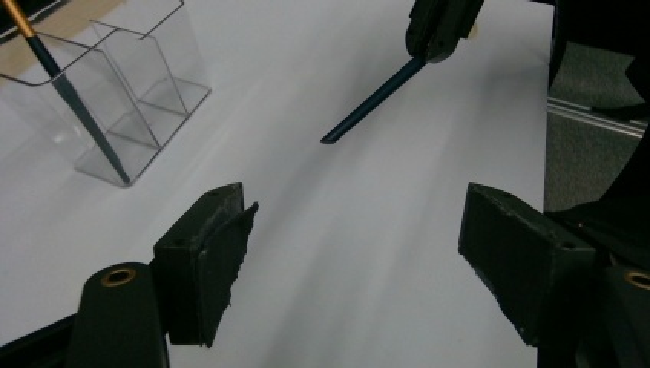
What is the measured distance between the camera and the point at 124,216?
24.7cm

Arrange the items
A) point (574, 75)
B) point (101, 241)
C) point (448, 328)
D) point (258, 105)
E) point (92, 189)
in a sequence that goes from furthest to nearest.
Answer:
point (574, 75)
point (258, 105)
point (92, 189)
point (101, 241)
point (448, 328)

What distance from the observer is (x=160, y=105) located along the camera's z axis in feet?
0.863

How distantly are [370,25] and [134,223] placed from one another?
327 millimetres

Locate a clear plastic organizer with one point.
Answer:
(157, 72)

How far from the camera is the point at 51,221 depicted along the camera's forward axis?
243 millimetres

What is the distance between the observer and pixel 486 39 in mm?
382

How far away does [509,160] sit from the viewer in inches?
11.14

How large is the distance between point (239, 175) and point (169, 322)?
0.672 ft

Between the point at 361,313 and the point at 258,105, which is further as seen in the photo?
the point at 258,105

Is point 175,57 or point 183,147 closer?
point 175,57

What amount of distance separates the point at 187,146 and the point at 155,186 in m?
0.044

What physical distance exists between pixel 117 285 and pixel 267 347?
159 mm

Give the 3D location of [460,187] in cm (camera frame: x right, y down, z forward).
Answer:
(11.0, 0.4, 26.7)

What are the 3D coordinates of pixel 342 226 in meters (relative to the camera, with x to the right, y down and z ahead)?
(0.014, 0.032, 0.246)

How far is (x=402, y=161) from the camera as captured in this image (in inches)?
11.02

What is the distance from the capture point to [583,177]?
3.568 feet

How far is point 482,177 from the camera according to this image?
0.273 metres
